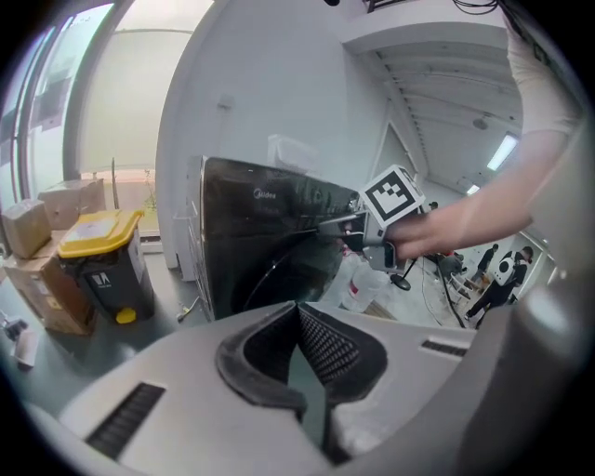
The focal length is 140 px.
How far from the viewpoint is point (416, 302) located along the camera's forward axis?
69.73 inches

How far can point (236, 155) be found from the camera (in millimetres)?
877

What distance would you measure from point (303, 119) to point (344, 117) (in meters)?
0.56

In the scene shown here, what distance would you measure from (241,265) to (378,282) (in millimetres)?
1148

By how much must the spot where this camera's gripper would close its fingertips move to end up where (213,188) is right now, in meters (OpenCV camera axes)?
(-0.132, -0.124, 0.078)

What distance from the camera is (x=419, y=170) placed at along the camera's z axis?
3.79 meters

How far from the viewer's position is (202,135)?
0.68 metres

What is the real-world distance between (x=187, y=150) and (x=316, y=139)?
1066mm

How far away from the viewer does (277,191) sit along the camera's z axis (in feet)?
0.87

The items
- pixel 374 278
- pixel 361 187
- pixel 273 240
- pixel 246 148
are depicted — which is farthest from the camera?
pixel 361 187

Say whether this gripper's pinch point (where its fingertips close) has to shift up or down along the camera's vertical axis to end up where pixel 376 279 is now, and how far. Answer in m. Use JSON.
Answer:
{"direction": "down", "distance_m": 0.314}

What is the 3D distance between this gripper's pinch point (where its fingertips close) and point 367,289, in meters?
1.19

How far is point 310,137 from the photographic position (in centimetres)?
111.8

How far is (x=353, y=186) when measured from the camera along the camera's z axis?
1835 mm

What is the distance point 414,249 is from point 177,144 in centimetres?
117.4

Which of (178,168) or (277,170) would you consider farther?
(178,168)

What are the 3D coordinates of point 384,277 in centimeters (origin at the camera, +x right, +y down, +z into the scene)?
(75.3, 36.3, 105.3)

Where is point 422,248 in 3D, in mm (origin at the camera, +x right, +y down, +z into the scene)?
(183, 20, 162)

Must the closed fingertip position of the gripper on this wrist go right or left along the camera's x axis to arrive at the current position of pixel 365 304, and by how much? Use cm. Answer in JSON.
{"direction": "right", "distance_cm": 64.3}

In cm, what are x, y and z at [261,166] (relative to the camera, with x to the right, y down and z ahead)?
(-5.9, -11.8, 22.5)

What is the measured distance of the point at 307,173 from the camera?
0.39 meters

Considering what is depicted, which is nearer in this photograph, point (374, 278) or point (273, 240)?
point (273, 240)

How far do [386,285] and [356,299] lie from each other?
135.1 centimetres

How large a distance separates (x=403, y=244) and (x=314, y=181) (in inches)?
9.10

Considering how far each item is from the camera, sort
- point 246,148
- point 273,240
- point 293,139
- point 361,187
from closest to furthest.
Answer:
point 273,240
point 293,139
point 246,148
point 361,187

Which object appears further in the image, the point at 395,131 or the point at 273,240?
the point at 395,131

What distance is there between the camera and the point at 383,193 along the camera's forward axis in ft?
0.57
